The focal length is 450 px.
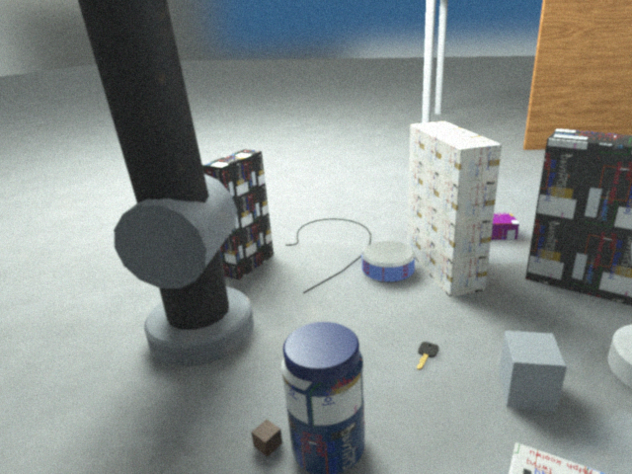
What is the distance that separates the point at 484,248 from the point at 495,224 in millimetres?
187

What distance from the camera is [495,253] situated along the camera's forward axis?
2.490ft

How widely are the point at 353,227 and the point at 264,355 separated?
39.0 centimetres

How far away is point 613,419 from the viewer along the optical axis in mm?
435

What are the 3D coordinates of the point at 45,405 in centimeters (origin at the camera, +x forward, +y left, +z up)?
(51.8, 29.5, -18.5)

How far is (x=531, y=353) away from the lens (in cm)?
44.4

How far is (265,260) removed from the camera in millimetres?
785

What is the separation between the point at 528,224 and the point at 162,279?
676 millimetres

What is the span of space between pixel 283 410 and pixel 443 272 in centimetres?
31.0

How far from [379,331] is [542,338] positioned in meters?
0.201

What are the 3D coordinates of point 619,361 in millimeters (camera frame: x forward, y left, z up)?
(474, -331, -136)

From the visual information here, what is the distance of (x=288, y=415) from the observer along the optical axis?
39.9 cm

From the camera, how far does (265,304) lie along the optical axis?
2.188ft

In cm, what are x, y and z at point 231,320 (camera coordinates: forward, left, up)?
(57.7, 10.5, -10.5)

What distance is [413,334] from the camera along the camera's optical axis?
58.0 centimetres

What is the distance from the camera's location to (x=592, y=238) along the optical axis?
1.953 ft

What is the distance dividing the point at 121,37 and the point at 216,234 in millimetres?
214

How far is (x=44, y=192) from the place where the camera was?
1.209 meters
